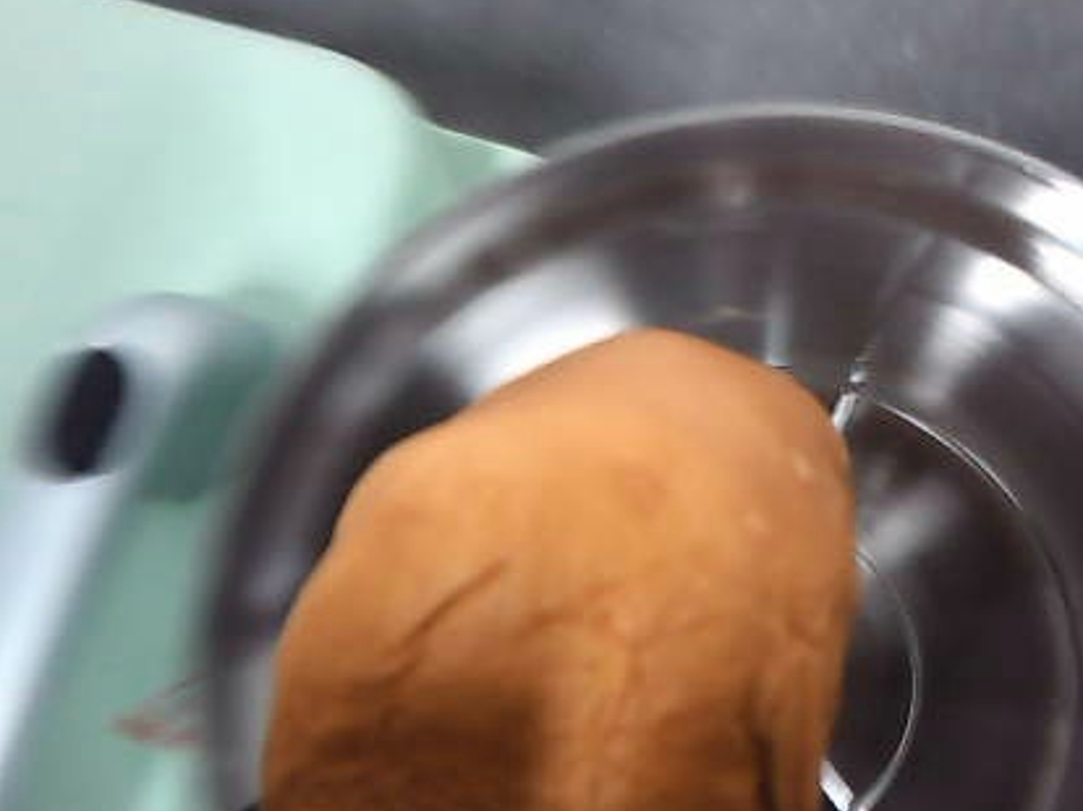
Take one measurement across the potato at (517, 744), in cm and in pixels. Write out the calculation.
Real span ≈ 4.2 cm
Endpoints: (265, 744), (827, 744)
Span in the image = 827 - 265 = 562 px
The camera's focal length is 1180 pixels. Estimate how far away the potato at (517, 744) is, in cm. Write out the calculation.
Depth = focal length * real span / span in the image = 1180 * 4.2 / 562 = 8.8 cm
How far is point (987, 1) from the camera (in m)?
0.29
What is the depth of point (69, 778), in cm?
21.6
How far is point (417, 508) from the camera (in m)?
0.09
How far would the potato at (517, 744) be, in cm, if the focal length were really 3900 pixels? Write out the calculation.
Depth = focal length * real span / span in the image = 3900 * 4.2 / 562 = 29.1 cm
